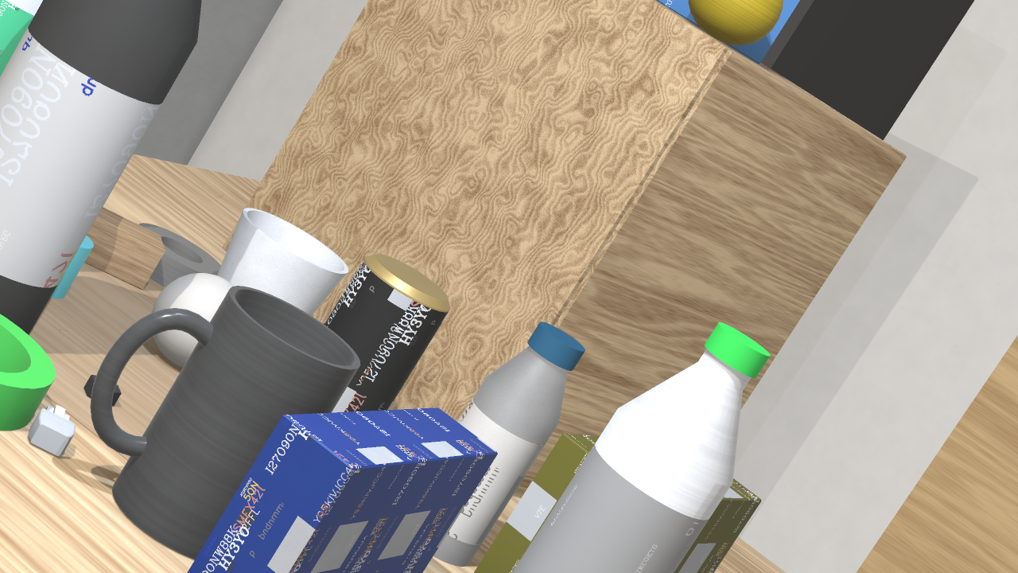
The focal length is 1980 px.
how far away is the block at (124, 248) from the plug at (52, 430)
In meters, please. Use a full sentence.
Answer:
distance from the plug at (52, 430) to the block at (124, 248) is roughly 0.32 m
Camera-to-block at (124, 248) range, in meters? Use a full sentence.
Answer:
The image puts the block at (124, 248) at a depth of 1.24 m.
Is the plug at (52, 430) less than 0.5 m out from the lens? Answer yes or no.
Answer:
No
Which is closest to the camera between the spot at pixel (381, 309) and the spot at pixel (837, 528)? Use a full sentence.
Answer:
Measured from the camera, the closer of the spot at pixel (381, 309) and the spot at pixel (837, 528) is the spot at pixel (381, 309).
